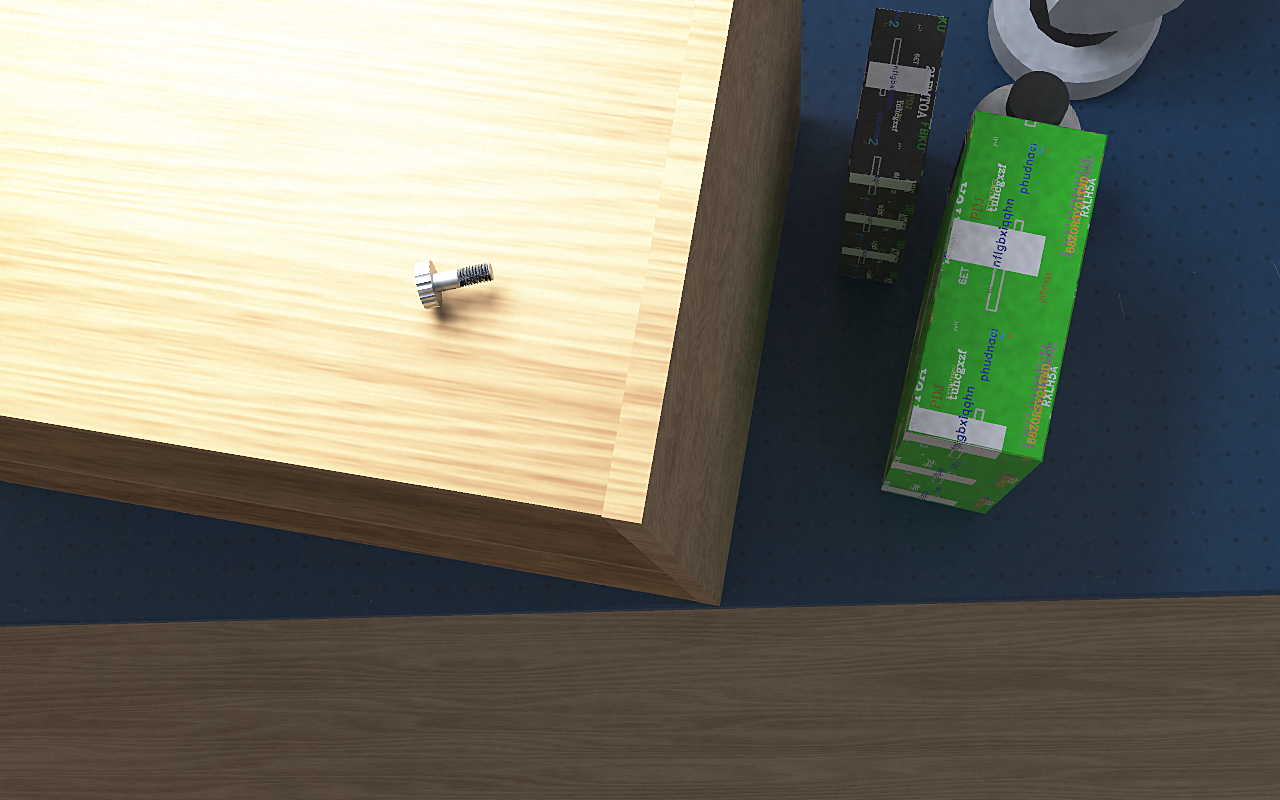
- Is it the case that the box at (x=995, y=313) is closer to the camera than the bolt at (x=446, y=280)? Write 1 for yes and 0 for no.
= 0
- Distance of pixel (x=1025, y=18) from the lens in meters? Leave out the unit.
= 0.898
- What is the true 3D distance from the box at (x=995, y=313) to pixel (x=879, y=234) in meters? Leave out the unit.
= 0.145
- Which has the larger distance to the camera, pixel (x=946, y=195) or pixel (x=318, y=456)?
= pixel (x=946, y=195)
- Pixel (x=476, y=23) from the bolt at (x=446, y=280), distance in meters? Leave out the unit.
= 0.088
- Find the distance between pixel (x=879, y=234) and the camera. (Unit: meters) Leave out the unit.
= 0.819
